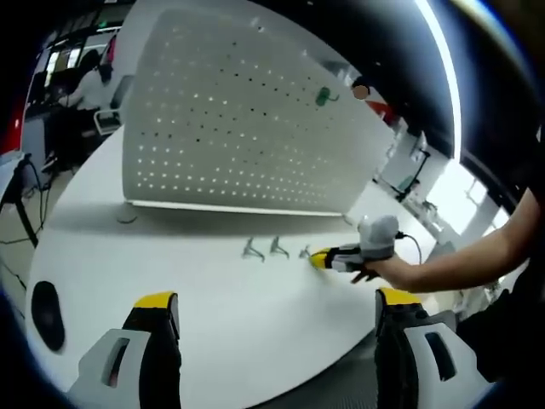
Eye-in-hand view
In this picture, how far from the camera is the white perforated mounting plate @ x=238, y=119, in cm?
Close to 28.8 centimetres.
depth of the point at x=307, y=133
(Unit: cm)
I'd estimate 36.6 centimetres.
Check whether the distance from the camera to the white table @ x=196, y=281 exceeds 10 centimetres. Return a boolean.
true
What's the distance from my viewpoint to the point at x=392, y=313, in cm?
The depth is 6.8 centimetres.
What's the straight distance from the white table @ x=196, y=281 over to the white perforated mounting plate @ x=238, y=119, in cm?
The distance is about 27.8 centimetres.
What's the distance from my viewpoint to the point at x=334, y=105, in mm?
It's 341 millimetres away.
